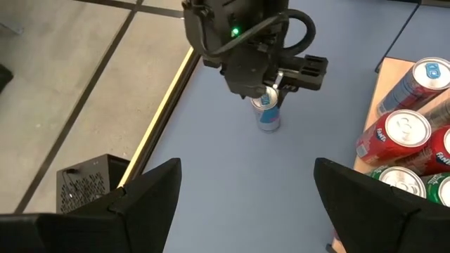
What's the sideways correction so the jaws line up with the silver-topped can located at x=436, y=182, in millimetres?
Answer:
258 to the right
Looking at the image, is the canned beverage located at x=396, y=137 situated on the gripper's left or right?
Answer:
right
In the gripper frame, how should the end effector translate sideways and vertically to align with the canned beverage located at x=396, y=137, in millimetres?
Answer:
224 to the right / 62 down
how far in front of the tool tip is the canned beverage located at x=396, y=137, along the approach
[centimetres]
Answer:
19.4
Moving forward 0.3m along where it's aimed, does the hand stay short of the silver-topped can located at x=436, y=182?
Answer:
no
